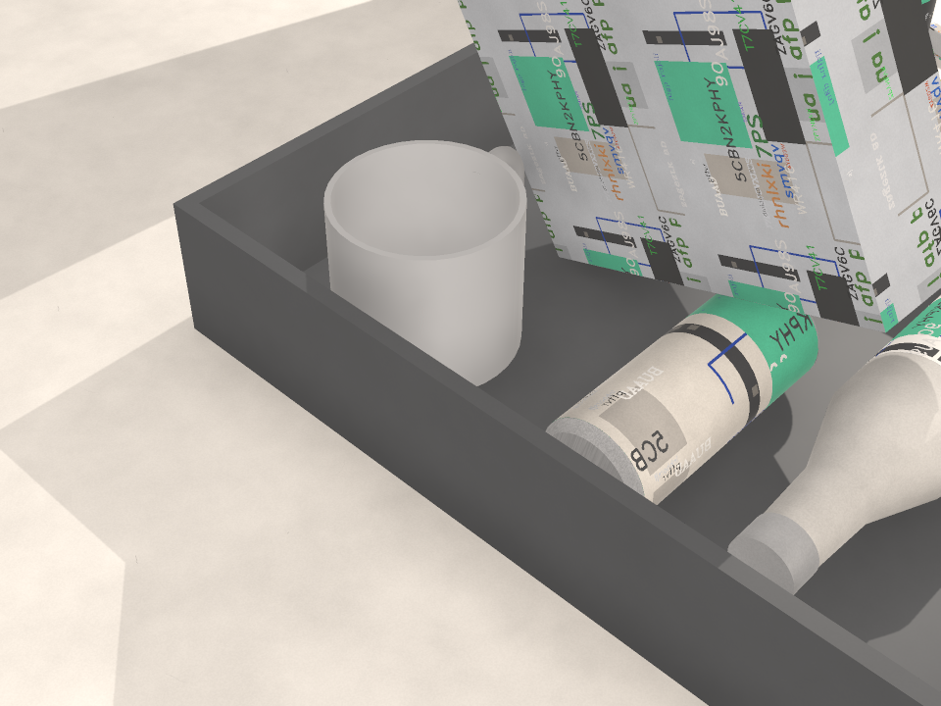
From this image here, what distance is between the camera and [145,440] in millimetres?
622

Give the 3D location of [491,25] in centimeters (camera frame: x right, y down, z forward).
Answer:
(1.0, -15.1, 64.2)

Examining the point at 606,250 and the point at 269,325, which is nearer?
the point at 269,325

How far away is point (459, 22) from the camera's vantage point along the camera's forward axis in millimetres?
899

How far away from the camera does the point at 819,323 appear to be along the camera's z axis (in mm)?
678

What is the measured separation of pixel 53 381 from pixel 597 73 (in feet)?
0.942

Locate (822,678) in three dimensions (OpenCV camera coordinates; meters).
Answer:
(0.117, 0.108, 0.464)

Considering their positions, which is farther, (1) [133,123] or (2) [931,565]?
(1) [133,123]

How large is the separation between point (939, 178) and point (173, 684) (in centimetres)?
35.2

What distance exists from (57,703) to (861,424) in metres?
0.328

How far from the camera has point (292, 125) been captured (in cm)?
81.0

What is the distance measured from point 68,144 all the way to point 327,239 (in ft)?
0.821

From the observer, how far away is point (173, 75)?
33.41 inches

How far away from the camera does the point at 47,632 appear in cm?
54.5

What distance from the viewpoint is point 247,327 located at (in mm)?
637

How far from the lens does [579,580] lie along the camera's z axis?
0.542 metres

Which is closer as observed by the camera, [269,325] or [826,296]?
[826,296]
